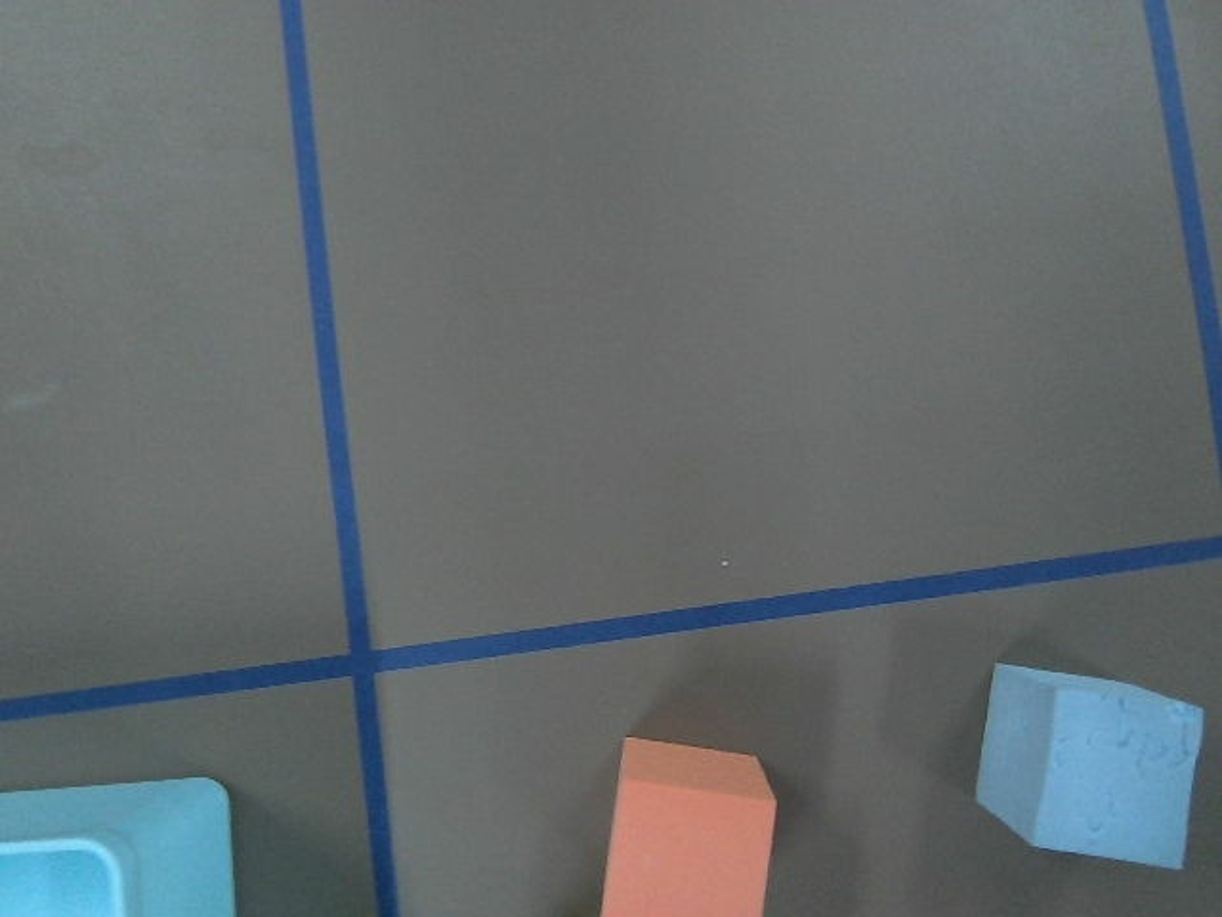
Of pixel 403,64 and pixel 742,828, pixel 403,64 is lower.
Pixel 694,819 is 7 cm above the table.
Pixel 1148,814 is 6 cm above the table.
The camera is 41 cm above the table.
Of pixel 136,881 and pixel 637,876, pixel 136,881 is higher.
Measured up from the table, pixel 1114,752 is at 6 cm.
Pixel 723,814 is 7 cm above the table.
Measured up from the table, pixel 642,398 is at 0 cm.
